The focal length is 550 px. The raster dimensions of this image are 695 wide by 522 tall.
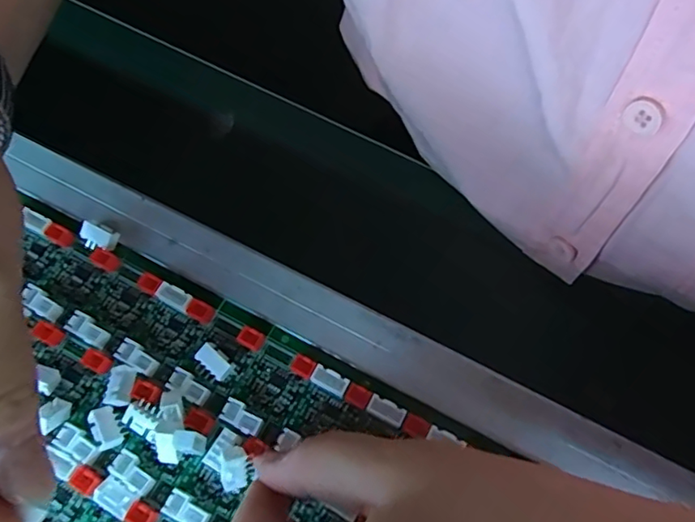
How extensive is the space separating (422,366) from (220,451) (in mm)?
75

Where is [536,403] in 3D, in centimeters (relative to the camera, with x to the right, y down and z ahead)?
(6.7, 5.0, 19.6)

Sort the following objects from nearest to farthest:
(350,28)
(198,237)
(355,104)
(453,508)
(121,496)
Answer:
(453,508) < (121,496) < (198,237) < (350,28) < (355,104)

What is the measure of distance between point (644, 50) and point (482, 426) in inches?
5.22

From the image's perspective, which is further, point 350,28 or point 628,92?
point 350,28

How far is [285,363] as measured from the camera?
0.665 feet

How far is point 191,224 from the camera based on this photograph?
8.68 inches

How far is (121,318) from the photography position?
0.684 ft

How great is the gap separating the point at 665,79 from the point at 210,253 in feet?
0.552

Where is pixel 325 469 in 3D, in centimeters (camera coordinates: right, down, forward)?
(-0.6, 5.6, 14.8)

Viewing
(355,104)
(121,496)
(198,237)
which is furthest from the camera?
(355,104)

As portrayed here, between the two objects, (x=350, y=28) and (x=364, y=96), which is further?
(x=364, y=96)

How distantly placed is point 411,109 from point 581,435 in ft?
0.480

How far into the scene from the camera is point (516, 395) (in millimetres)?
196

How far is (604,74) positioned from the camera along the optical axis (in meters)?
0.182

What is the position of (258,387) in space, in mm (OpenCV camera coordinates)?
(-32, 46, 199)

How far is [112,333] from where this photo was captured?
0.205 meters

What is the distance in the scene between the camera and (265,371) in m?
0.201

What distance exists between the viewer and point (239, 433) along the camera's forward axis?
18.7 cm

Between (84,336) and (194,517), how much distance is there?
75 millimetres

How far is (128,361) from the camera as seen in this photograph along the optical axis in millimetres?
196

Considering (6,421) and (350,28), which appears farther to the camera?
(350,28)

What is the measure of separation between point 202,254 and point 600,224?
0.158 metres
